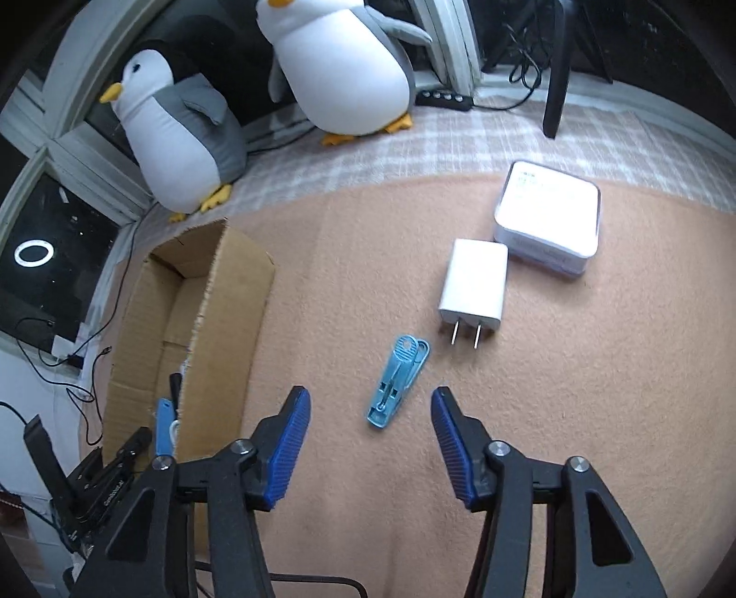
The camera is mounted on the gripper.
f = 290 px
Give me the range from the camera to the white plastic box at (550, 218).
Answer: About 13.9 centimetres from the camera.
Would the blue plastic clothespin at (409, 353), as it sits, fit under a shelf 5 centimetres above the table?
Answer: yes
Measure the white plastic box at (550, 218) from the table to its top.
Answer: It's 2.6 centimetres tall.
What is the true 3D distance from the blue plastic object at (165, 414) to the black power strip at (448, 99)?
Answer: approx 44.2 centimetres
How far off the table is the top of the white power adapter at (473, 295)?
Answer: It reaches 2.3 centimetres.
